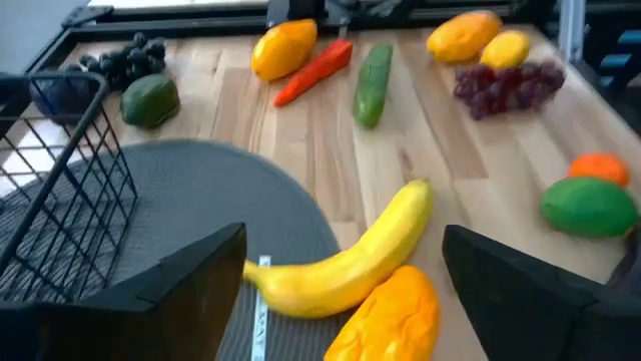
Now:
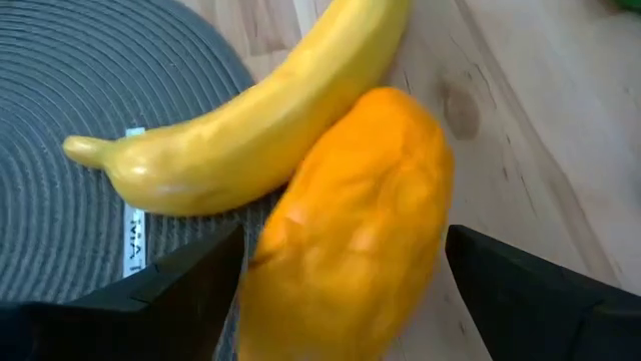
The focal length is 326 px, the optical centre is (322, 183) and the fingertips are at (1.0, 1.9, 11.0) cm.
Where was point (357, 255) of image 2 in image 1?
[390, 355]
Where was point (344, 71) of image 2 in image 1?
[390, 255]
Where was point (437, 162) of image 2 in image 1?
[432, 314]
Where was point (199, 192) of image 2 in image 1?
[310, 306]
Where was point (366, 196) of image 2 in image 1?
[396, 325]
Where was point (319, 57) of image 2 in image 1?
[380, 244]
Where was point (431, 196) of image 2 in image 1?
[427, 331]
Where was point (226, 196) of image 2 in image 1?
[322, 310]
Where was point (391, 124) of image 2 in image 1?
[412, 290]
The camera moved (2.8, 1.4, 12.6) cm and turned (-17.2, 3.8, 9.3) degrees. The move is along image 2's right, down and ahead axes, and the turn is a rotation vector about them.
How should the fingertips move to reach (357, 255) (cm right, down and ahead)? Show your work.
Match in image 1: (390, 355)
Lens distortion: small
With the camera's turn undone = (390, 355) rotated by (17.2, -3.8, -9.3) degrees = (379, 233)
Parallax in x = 379 - 357 = 22 px
Pixels from centre = 379 - 322 = 57 px
Depth = (focal length · move right - pixels from centre · move ahead) / parallax = (326 · 2.8 - 57 · 12.6) / 22 = (912.8 - 718.2) / 22 = 194.6 / 22 = 8.8 cm
Right of the camera = (x - centre x) · depth / focal length = (357 - 322) · 8.8 / 326 = 0.9 cm
Down from the camera = (y - centre y) · depth / focal length = (255 - 183) · 8.8 / 326 = 1.9 cm
From the fingertips = (right, down, depth) - fingertips = (0.9, 1.9, 8.8) - (1.0, 1.9, 11.0) = (-0.1, 0.0, -2.2) cm
Between the fingers? yes
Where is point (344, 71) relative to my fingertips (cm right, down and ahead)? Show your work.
Match in image 1: (390, 255)
Lens distortion: small
With the camera's turn undone = (390, 255) rotated by (17.2, -3.8, -9.3) degrees = (369, 146)
Parallax in y = 146 - 71 = 75 px
Pixels from centre = 146 - 183 = -37 px
Depth = (focal length · move down - pixels from centre · move ahead) / parallax = (326 · 1.4 - (-37) · 12.6) / 75 = (456.4 - (-466.2)) / 75 = 922.6 / 75 = 12.3 cm
Right of the camera = (x - centre x) · depth / focal length = (344 - 322) · 12.3 / 326 = 0.8 cm
Down from the camera = (y - centre y) · depth / focal length = (71 - 183) · 12.3 / 326 = -4.2 cm
From the fingertips = (right, down, depth) - fingertips = (0.8, -4.2, 12.3) - (1.0, 1.9, 11.0) = (-0.2, -6.1, 1.3) cm
Between the fingers? no
